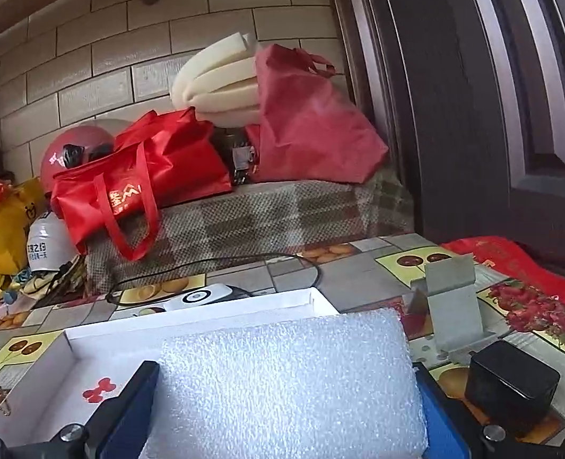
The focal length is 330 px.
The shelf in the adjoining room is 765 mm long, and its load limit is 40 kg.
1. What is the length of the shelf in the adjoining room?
The shelf in the adjoining room is 765 mm long.
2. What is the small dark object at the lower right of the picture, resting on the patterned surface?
A small black box
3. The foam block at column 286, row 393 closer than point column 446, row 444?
No.
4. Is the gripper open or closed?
Open, around a white foam block
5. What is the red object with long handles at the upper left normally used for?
Carrying items
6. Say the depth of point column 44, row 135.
84.6 centimeters.
